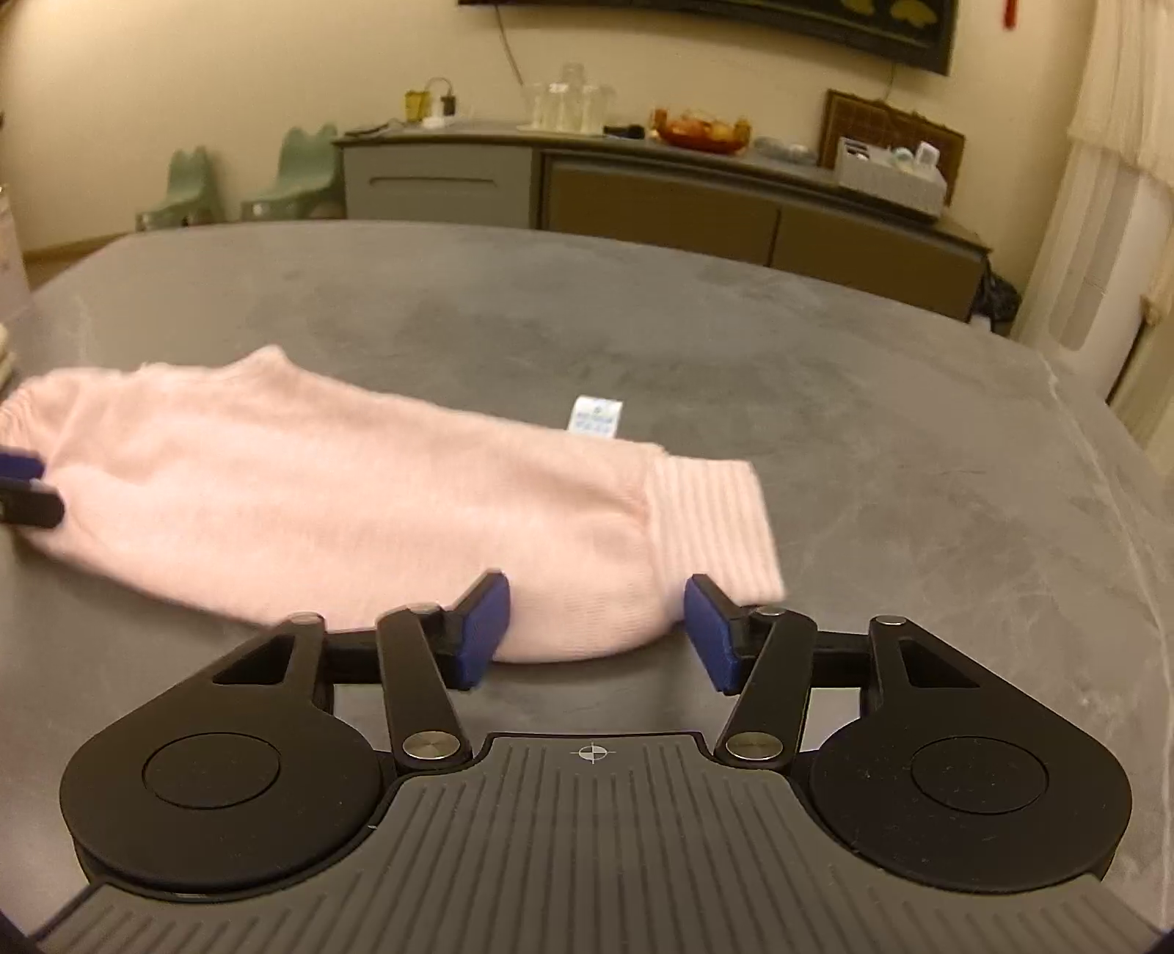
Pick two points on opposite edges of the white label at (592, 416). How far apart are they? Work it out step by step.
Actual size ≈ 2.3 cm
Edge pixels: (570, 413), (618, 420)
Size in pixels = √((618 - 570)² + (420 - 413)²) = 49 px
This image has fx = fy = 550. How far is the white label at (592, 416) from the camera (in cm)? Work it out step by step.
Distance from the camera = focal length · actual size / size in pixels = 550 · 2.3 / 49 = 25.8 cm
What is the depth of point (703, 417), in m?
0.27
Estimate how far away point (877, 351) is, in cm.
35.5
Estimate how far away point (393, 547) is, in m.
0.18
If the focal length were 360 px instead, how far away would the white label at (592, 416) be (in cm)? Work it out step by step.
Distance from the camera = focal length · actual size / size in pixels = 360 · 2.3 / 49 = 16.9 cm
